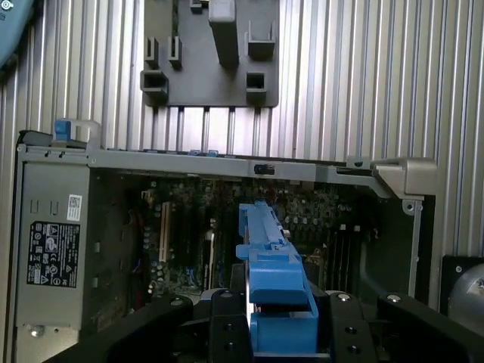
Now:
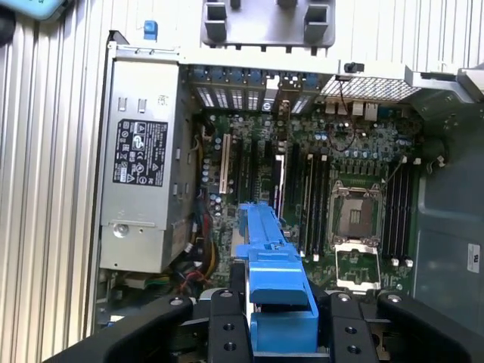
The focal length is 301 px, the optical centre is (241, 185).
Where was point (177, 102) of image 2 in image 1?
[90, 203]
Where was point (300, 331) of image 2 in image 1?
moved
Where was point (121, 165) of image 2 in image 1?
[35, 266]
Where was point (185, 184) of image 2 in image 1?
[118, 262]
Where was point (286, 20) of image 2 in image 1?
[229, 80]
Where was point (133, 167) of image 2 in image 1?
[47, 269]
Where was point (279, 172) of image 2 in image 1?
[210, 249]
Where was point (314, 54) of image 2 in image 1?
[257, 113]
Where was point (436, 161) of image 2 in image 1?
[373, 231]
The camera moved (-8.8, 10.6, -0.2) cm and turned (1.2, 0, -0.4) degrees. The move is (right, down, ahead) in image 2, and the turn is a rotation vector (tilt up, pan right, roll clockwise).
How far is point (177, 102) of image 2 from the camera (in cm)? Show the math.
In image 1: (90, 203)
Lens distortion: small
Without the rotation = (90, 203) rotated by (-1.2, 0, 0.4) degrees = (90, 208)
Disparity in y = 208 - 102 = 106 px
Pixels from centre = 208 - 185 = 23 px
Depth = (focal length · move down - pixels from centre · move ahead) / disparity = (301 · 10.6 - 23 · (-0.2)) / 106 = (3190.6 - (-4.6)) / 106 = 3195.2 / 106 = 30.1 cm
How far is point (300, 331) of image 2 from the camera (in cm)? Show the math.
In image 1: it moved, so can't triangulate
Estimated depth ≈ 11.0 cm
